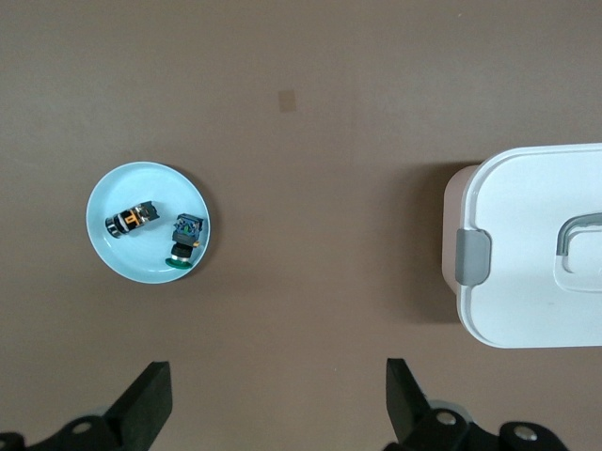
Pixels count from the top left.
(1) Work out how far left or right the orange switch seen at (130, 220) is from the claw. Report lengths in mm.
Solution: Maybe 239 millimetres to the left.
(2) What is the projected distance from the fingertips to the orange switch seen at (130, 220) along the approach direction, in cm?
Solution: About 36.1 centimetres.
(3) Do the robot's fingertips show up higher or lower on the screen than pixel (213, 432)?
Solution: In the frame, the robot's fingertips appear higher than pixel (213, 432).
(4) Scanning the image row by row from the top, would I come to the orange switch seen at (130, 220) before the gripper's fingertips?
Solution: Yes.
